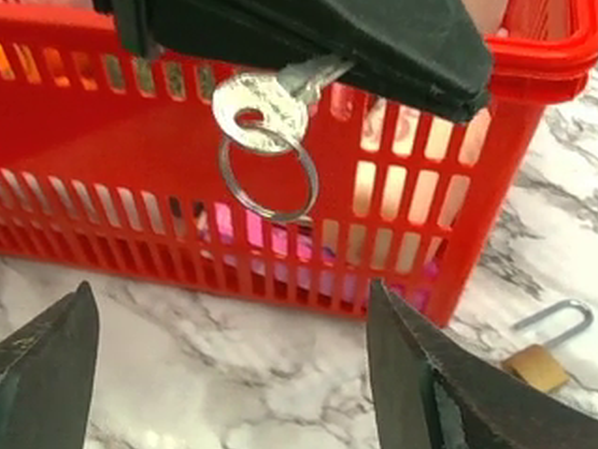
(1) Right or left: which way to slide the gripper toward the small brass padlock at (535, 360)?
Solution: Right
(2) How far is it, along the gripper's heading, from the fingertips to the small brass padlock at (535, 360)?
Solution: About 0.137 m
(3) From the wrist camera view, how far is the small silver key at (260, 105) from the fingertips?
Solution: About 0.043 m
